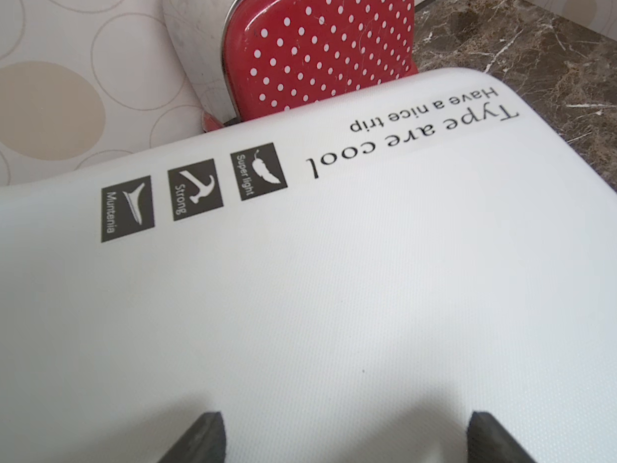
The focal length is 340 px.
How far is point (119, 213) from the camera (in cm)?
14.1
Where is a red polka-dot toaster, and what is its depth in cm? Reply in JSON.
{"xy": [288, 18], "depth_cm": 30.1}
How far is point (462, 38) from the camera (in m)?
0.554
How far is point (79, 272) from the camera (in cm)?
12.8
